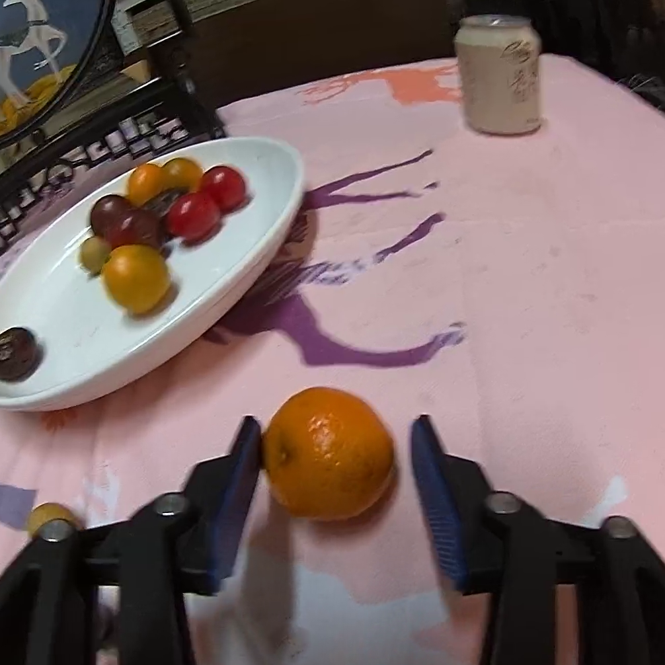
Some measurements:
Input: I need the width of the orange. Round it.
Output: ~4 cm.
Input: What's the range from the camera to the plate? Round it.
Output: ~22 cm.
